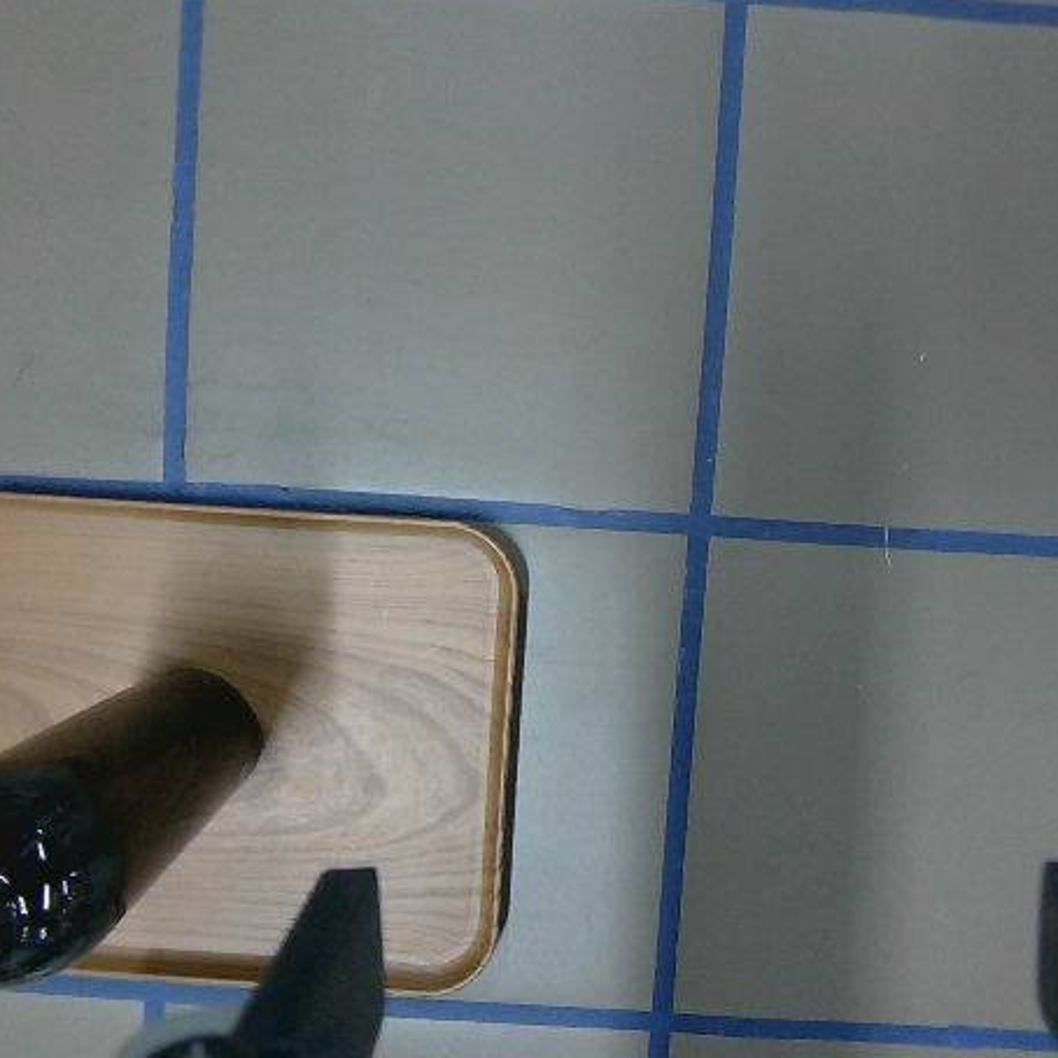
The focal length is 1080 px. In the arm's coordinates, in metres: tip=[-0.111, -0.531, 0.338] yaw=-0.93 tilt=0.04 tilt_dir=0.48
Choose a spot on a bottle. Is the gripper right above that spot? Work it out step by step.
Bottle: at (57, 835)
Where the gripper would land: (641, 578)
Error right in the picture ≈ -0.191 m
Error up in the picture ≈ -0.059 m
Picture right, in the arm's axes = (cos(yaw), sin(yaw)) = (cos(-0.93), sin(-0.93)) = (0.598, -0.802)
Picture up, in the arm's axes = (-sin(yaw), cos(yaw)) = (0.802, 0.598)
Move = error right * picture right + error up * picture up = -0.191 * (0.598, -0.802) + (-0.059) * (0.802, 0.598) = (-0.162, 0.118) m
Goal = tip + move = (-0.111, -0.531) + (-0.162, 0.118) = (-0.273, -0.413) m
Distance to move = sqrt((-0.162)^2 + 0.118^2) = 0.200 m
Lined up (within 0.02 m)? 0.200 >= 0.02, so no
